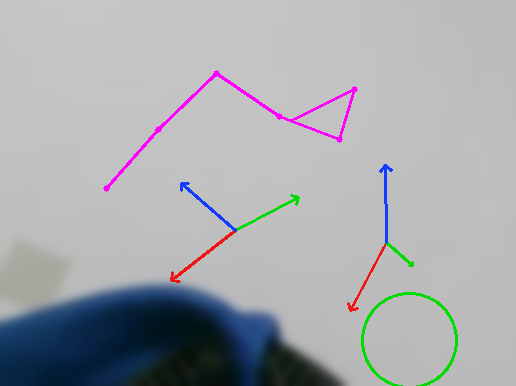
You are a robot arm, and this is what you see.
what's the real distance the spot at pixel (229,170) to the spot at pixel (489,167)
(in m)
~0.187 meters

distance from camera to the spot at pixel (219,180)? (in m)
~0.425 meters

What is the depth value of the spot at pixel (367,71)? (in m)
~0.437 meters

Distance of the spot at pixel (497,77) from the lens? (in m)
~0.439 meters

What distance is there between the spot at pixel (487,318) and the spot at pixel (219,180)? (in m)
~0.214 meters

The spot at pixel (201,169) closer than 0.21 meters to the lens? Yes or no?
No

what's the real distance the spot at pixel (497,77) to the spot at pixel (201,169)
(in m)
~0.225 meters

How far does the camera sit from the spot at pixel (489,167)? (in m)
~0.430 meters

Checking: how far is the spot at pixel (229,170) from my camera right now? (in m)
~0.426 meters

